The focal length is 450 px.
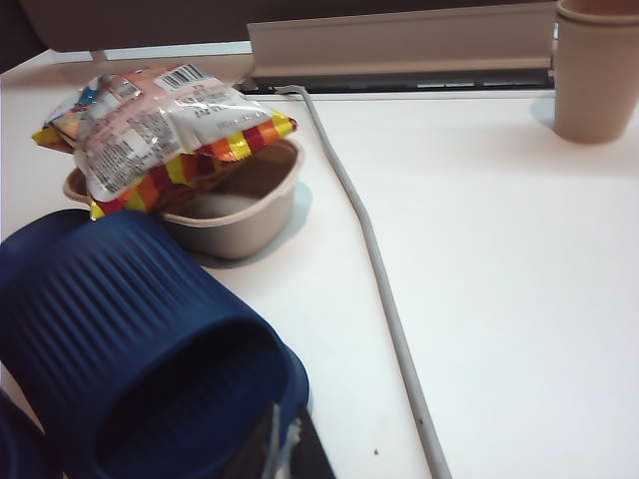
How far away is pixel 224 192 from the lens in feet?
1.25

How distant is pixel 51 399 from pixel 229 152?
6.57 inches

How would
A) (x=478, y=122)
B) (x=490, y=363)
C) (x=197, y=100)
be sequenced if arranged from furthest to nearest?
(x=478, y=122) → (x=197, y=100) → (x=490, y=363)

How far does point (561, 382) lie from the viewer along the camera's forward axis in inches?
8.55

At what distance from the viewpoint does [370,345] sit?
25.1 centimetres

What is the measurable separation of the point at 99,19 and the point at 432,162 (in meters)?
0.61

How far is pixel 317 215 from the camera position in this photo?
0.35 m

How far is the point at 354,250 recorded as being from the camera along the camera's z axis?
31.2 centimetres

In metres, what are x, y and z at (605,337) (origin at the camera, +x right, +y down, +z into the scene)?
(0.142, 0.051, 0.231)

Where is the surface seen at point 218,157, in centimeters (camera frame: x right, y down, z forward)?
(-6.8, -5.1, 28.9)

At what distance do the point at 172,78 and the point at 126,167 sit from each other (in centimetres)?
7.7

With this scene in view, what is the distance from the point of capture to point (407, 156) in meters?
0.39

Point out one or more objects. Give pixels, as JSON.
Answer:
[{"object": "grey cable", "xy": [373, 258]}, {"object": "box", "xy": [246, 204]}]

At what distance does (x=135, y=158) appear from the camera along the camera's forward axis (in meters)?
0.27

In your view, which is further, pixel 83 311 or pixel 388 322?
pixel 388 322

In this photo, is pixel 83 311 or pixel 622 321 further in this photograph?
pixel 622 321

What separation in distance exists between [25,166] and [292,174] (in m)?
0.36

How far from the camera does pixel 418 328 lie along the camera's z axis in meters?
0.25
